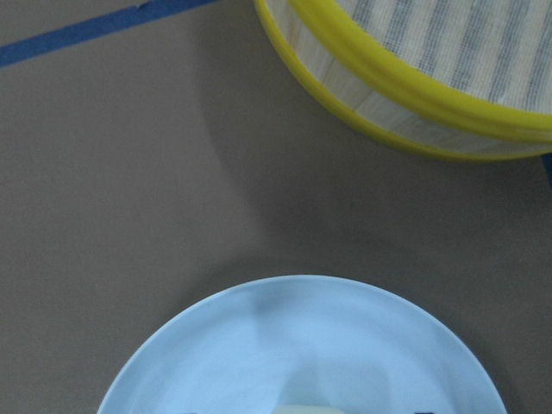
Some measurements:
- How much is the distance from the spot at column 111, row 106 to the spot at column 458, row 212? Use millimetres. Format: JSON
- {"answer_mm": 170}
- nearer the camera? the spot at column 458, row 212 or the spot at column 404, row 22
Format: JSON
- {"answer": "spot at column 404, row 22"}
- How far off is the spot at column 29, row 237 from whoever took this picture? Use millimetres. Format: JSON
- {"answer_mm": 185}
